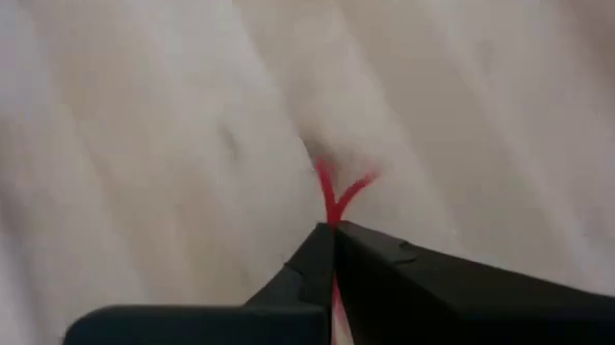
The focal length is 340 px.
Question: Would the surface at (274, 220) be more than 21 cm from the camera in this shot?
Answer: No.

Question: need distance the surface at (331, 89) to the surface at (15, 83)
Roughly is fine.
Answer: The surface at (331, 89) and the surface at (15, 83) sit about 14 cm from each other.

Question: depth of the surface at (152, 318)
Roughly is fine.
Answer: The picture puts the surface at (152, 318) at a depth of 4 cm.

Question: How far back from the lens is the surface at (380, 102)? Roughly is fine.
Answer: The range from the camera to the surface at (380, 102) is 16 cm.

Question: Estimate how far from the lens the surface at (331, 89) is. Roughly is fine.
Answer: The camera is separated from the surface at (331, 89) by 16 cm.

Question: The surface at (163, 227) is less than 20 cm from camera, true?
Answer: Yes.

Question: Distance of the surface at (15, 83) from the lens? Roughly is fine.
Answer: The depth at the surface at (15, 83) is 15 cm.

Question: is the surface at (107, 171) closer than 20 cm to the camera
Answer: Yes.

